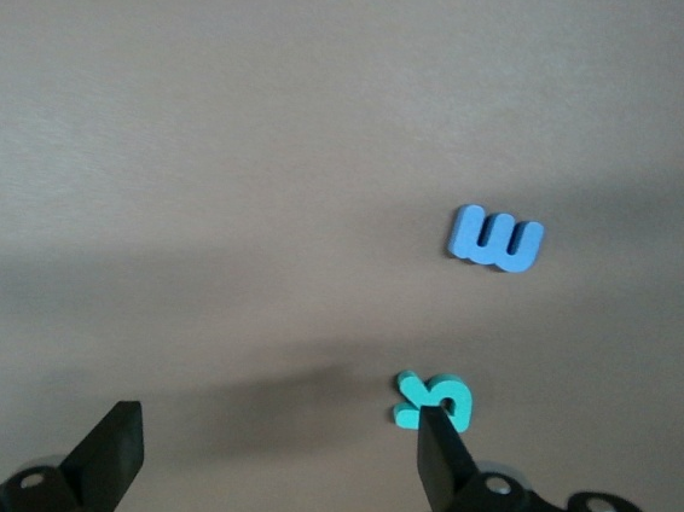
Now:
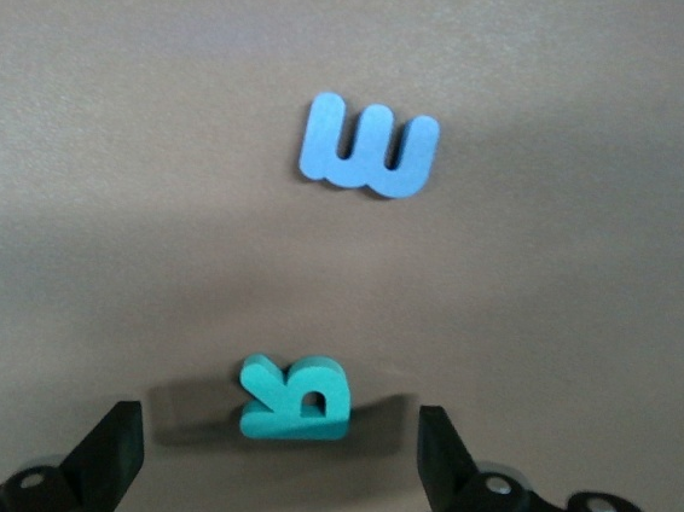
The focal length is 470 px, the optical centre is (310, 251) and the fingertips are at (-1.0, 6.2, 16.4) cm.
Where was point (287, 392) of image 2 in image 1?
[430, 397]
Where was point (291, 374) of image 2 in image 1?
[433, 385]
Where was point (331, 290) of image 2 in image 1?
[462, 330]
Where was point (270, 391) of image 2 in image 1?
[418, 396]
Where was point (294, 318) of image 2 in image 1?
[435, 347]
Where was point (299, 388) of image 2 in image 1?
[438, 395]
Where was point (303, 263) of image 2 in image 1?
[445, 311]
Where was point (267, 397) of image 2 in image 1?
[416, 400]
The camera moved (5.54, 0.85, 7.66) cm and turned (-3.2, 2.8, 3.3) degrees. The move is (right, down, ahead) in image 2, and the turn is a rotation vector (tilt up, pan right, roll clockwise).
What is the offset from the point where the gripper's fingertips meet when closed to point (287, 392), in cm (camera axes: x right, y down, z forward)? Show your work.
In image 1: (430, 397)
Lens distortion: small
Without the rotation = (430, 397) rotated by (3.2, -2.8, -3.3) degrees = (411, 361)
Parallax in x = 411 − 287 = 124 px
Pixels from centre = 411 − 310 = 101 px
Depth = (focal length × move right − pixels from centre × move ahead) / parallax = (470 × 5.54 − 101 × 7.66) / 124 = (2603.8 − 773.66) / 124 = 1830.14 / 124 = 14.8 cm
Right of the camera = (x − centre x) × depth / focal length = (287 − 310) × 14.8 / 470 = -0.7 cm
Down from the camera = (y − centre y) × depth / focal length = (392 − 251) × 14.8 / 470 = 4.4 cm
Offset = (right, down, depth) − fingertips = (-0.7, 4.4, 14.8) − (-1.0, 6.2, 16.4) = (0.3, -1.8, -1.6) cm
Is that point where the fingertips would close? no
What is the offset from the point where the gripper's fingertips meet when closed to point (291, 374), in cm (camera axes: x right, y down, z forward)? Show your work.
In image 1: (433, 385)
Lens distortion: small
Without the rotation = (433, 385) rotated by (3.2, -2.8, -3.3) degrees = (414, 349)
Parallax in x = 414 − 291 = 123 px
Pixels from centre = 414 − 310 = 104 px
Depth = (focal length × move right − pixels from centre × move ahead) / parallax = (470 × 5.54 − 104 × 7.66) / 123 = (2603.8 − 796.64) / 123 = 1807.16 / 123 = 14.7 cm
Right of the camera = (x − centre x) × depth / focal length = (291 − 310) × 14.7 / 470 = -0.6 cm
Down from the camera = (y − centre y) × depth / focal length = (374 − 251) × 14.7 / 470 = 3.8 cm
Offset = (right, down, depth) − fingertips = (-0.6, 3.8, 14.7) − (-1.0, 6.2, 16.4) = (0.4, -2.4, -1.7) cm
Is that point where the fingertips would close? no
